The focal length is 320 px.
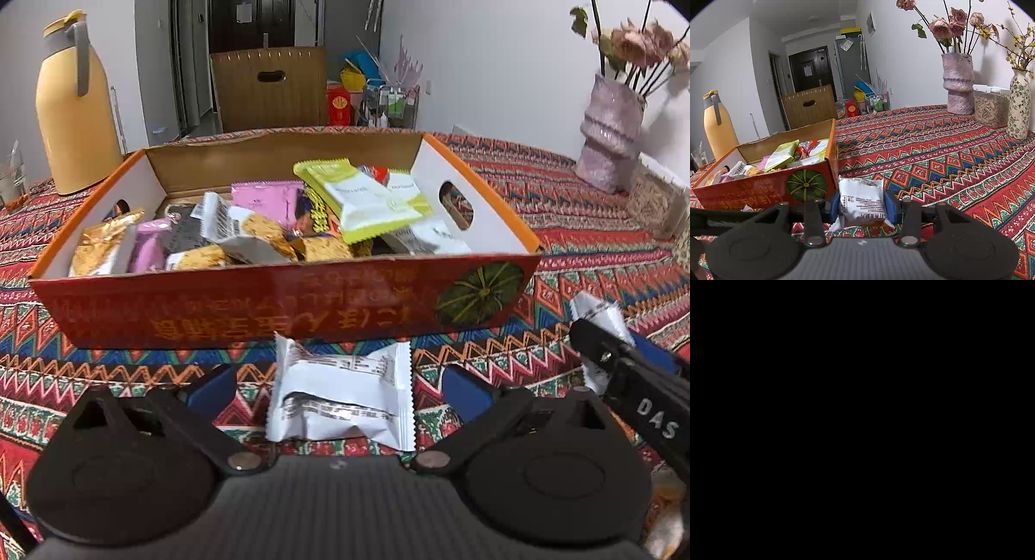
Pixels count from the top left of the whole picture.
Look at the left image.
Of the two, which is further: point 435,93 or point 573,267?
point 435,93

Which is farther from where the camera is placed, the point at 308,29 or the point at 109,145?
the point at 308,29

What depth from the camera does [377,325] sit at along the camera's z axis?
19.1cm

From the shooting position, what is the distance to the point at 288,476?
5.4 cm

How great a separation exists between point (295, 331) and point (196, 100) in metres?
4.296

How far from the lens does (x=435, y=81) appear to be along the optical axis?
1.439m

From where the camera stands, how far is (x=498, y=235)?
209 millimetres

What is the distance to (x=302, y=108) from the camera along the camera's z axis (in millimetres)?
985

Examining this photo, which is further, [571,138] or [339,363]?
[571,138]

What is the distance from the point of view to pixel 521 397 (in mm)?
85

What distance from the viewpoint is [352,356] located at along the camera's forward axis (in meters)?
0.165

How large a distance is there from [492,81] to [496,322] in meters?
1.254

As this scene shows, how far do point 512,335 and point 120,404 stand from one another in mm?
234

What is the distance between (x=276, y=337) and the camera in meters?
0.176

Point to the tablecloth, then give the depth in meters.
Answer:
[130, 374], 0.171 meters

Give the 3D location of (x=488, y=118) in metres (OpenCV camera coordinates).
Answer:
(0.600, -0.688, 1.072)

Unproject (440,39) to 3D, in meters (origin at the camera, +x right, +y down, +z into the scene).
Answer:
(0.535, -1.334, 1.287)

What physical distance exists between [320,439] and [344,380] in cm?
3.6
